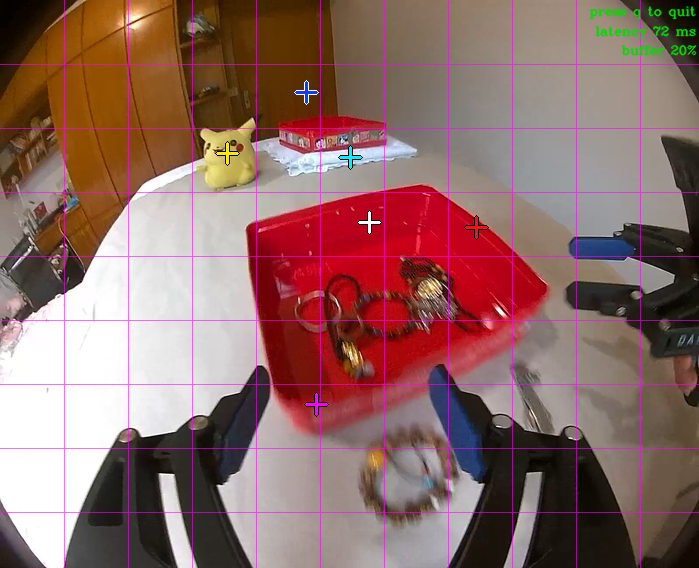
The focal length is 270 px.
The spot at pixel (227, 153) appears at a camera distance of 46.6 centimeters.
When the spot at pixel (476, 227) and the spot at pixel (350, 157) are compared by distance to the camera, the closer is the spot at pixel (476, 227).
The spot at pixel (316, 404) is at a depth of 15.2 centimeters.
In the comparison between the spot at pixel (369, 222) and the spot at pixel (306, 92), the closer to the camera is the spot at pixel (369, 222).
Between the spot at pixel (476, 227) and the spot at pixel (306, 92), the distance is 260.5 centimeters.
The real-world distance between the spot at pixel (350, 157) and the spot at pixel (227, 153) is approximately 28.5 centimeters.
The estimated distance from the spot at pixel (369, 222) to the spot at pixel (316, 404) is 26.1 centimeters.
